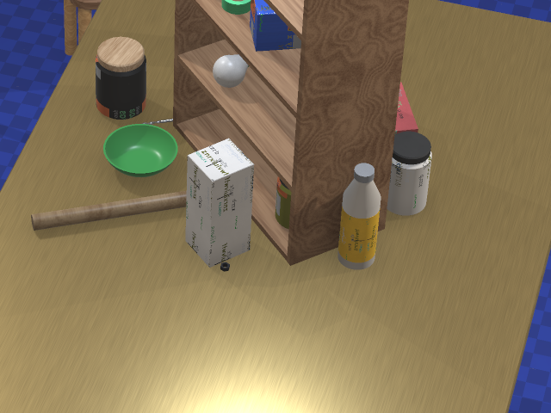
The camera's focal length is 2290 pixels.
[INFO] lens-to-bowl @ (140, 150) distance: 364 centimeters
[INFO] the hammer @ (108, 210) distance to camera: 351 centimeters
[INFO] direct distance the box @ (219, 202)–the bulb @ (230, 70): 23 centimeters
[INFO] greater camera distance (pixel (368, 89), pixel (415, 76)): pixel (415, 76)
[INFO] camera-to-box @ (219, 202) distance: 338 centimeters
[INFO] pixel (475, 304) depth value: 343 centimeters
